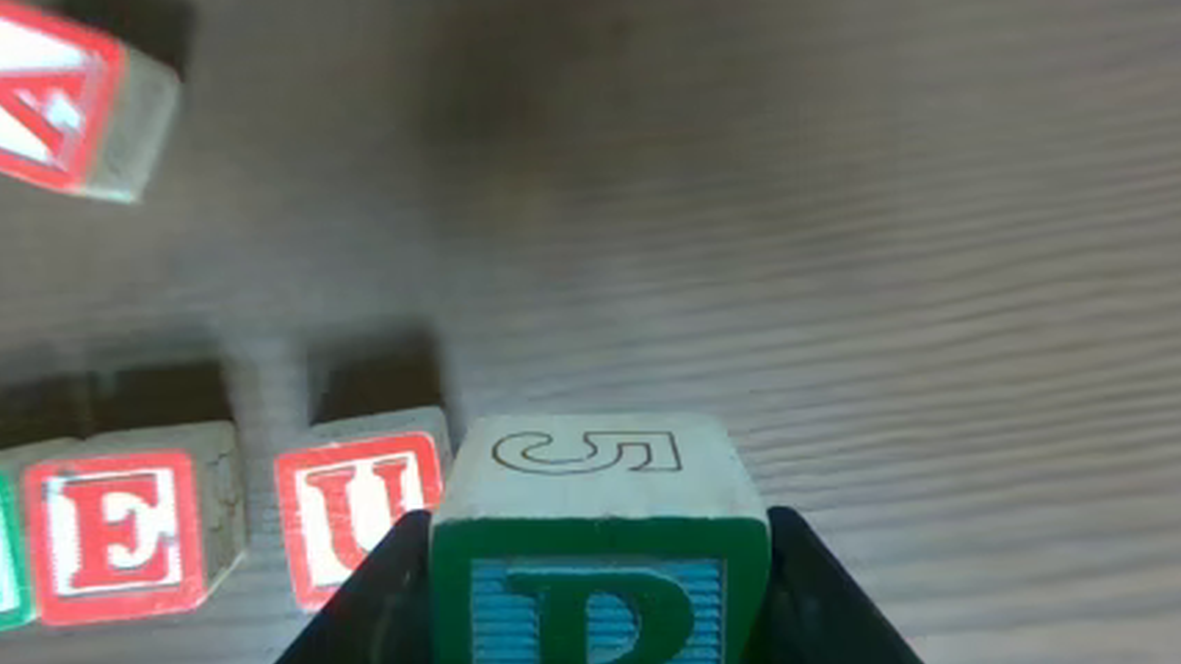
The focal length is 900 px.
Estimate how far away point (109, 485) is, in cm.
16.6
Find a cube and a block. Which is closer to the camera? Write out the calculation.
Cube: at (134, 496), depth ≈ 16.6 cm
Block: at (601, 529), depth ≈ 7.4 cm
Comparison: 7.4 < 16.6
Answer: block
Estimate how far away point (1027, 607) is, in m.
0.21
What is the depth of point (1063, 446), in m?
0.21
